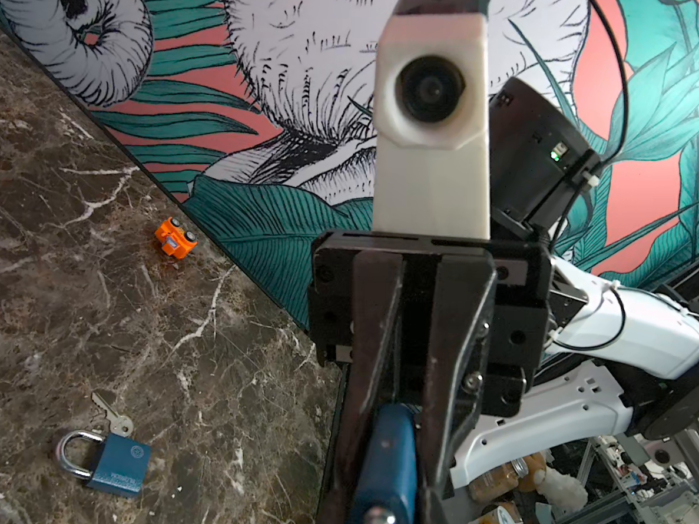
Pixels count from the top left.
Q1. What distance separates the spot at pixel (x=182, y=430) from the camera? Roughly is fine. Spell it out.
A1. thirty-seven centimetres

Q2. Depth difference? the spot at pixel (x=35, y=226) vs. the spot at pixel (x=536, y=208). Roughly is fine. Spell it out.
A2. eighteen centimetres

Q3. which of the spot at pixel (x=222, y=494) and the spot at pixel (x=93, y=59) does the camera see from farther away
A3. the spot at pixel (x=93, y=59)

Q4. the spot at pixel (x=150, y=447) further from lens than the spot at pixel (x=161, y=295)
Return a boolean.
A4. false

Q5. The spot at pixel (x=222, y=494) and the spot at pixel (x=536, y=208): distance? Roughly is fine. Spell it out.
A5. thirty-five centimetres

